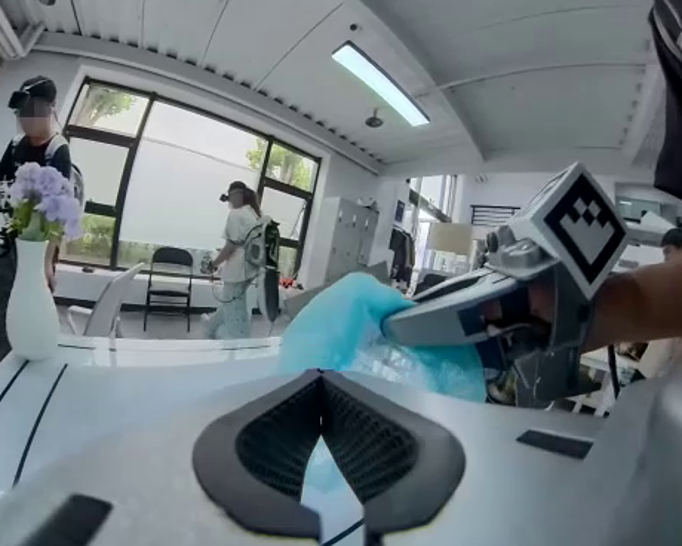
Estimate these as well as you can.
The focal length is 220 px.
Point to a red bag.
The camera can't see the red bag from here.
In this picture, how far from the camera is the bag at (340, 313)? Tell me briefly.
0.2 m or so.
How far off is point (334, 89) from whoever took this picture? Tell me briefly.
It's roughly 2.1 m from the lens.
